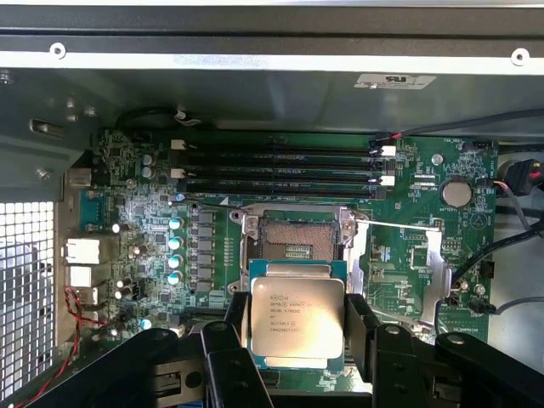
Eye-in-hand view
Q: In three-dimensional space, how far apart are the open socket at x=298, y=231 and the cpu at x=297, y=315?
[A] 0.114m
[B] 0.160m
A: [A]
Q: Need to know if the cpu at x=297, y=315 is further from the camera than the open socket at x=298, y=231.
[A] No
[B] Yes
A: [A]
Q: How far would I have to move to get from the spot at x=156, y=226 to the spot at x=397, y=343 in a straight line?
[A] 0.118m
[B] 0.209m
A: [B]
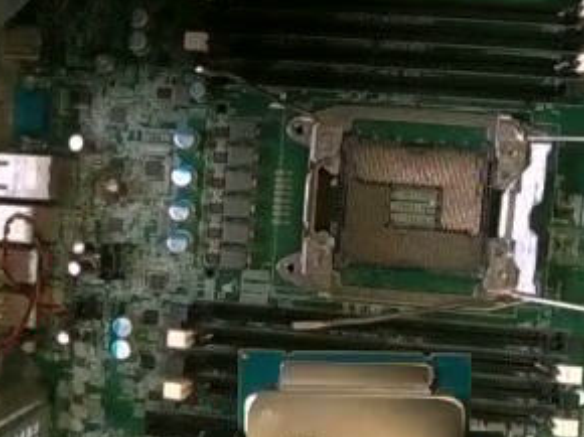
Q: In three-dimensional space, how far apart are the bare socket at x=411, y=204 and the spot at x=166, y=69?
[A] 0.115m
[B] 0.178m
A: [A]
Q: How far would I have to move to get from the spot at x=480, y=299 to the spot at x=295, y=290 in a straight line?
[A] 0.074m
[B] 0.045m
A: [A]
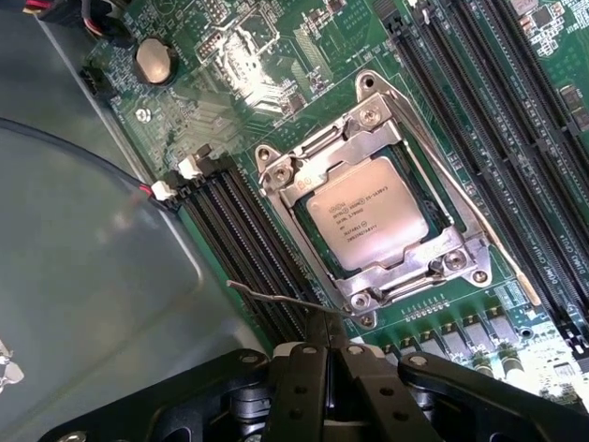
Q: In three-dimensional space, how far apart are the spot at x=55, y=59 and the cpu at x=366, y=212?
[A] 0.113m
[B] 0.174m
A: [B]
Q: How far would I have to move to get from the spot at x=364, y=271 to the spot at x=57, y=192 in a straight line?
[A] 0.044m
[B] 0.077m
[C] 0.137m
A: [C]
